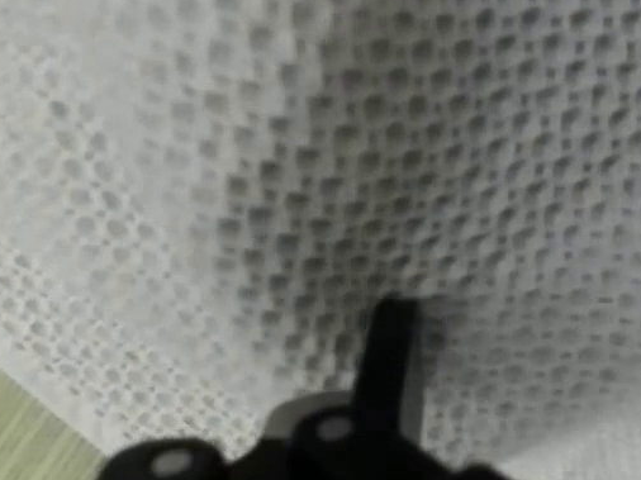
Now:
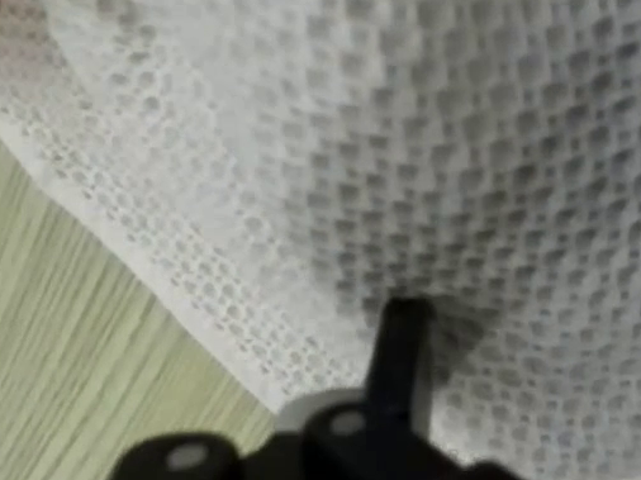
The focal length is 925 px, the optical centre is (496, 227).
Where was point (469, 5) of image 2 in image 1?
out of view
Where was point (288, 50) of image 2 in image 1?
[189, 20]
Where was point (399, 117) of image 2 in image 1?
[305, 96]
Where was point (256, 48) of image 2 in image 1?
[150, 18]
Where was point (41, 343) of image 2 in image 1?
out of view
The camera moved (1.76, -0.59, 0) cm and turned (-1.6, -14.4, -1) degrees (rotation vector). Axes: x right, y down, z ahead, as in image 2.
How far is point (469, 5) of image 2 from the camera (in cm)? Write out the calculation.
In image 1: out of view, so can't triangulate
Estimated depth ≈ 11.5 cm
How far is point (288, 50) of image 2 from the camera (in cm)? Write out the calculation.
In image 1: (189, 20)
Lens distortion: small
With the camera's turn undone = (189, 20) rotated by (1.6, 14.4, 1) degrees = (434, 0)
Disparity in x = 434 - 288 = 146 px
Pixels from centre = 434 - 496 = -62 px
Depth = (focal length · move right - pixels from centre · move ahead) / disparity = (925 · 1.76 - (-62) · 0) / 146 = (1628 - 0) / 146 = 1628 / 146 = 11.2 cm
